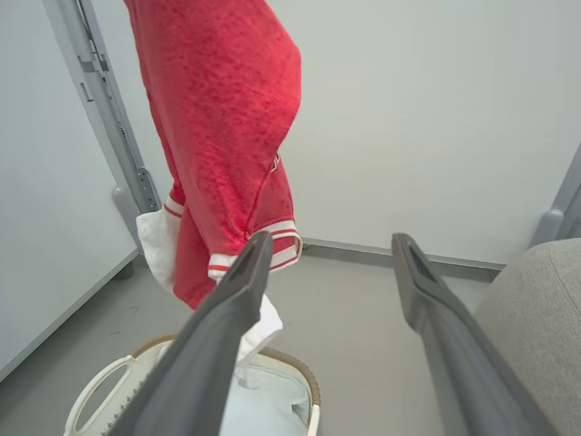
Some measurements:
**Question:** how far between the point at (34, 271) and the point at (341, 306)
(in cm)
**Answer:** 59.8 centimeters

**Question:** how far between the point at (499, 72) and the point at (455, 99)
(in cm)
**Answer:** 7.7 centimeters

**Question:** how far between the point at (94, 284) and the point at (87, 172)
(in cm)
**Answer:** 24.3 centimeters

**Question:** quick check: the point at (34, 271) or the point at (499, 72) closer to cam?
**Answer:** The point at (499, 72)

